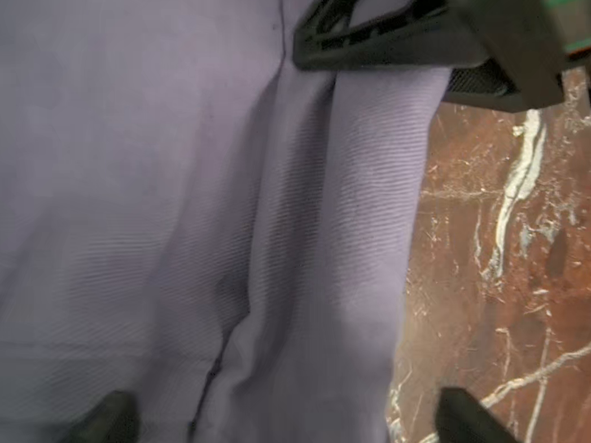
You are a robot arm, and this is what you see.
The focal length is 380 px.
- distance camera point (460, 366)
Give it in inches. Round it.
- 8in
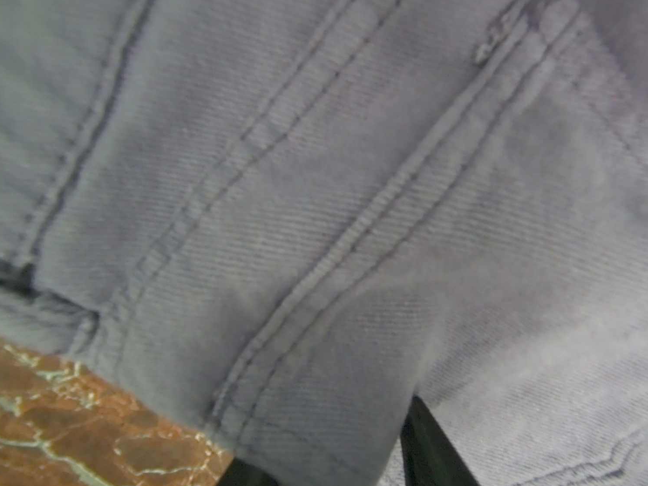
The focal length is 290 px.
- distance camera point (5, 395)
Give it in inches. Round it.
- 4in
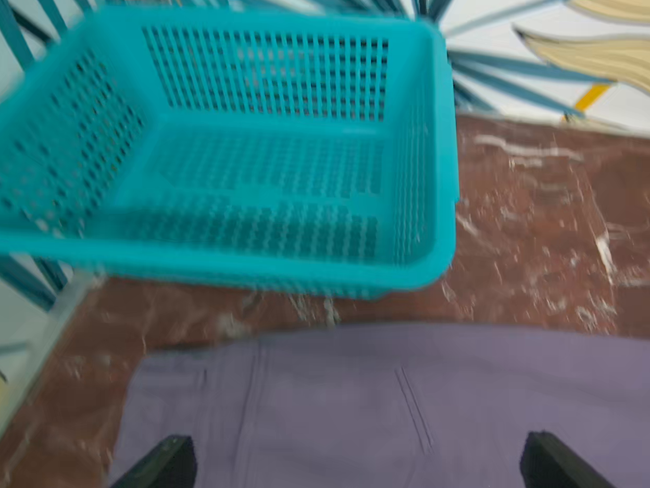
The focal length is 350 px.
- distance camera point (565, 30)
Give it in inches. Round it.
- 14in
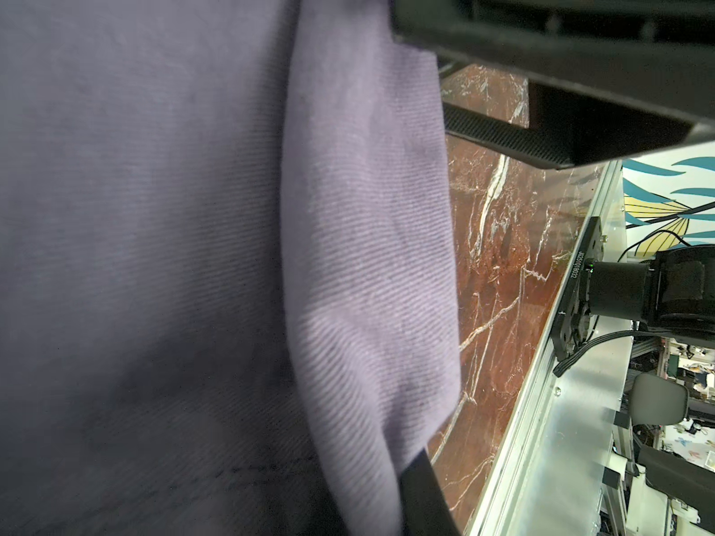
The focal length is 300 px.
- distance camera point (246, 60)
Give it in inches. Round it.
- 3in
